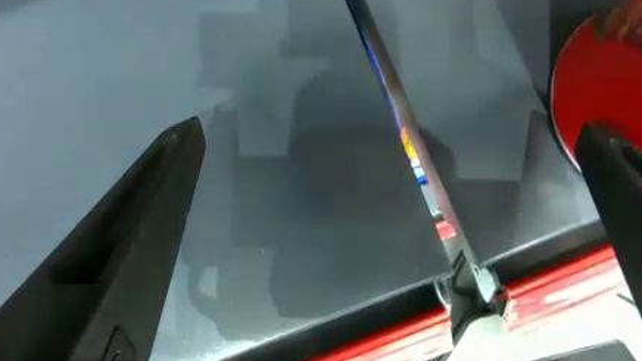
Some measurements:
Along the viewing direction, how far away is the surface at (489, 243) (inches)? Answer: 5.8
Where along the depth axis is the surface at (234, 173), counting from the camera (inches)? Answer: 6.3
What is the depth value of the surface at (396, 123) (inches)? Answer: 6.2
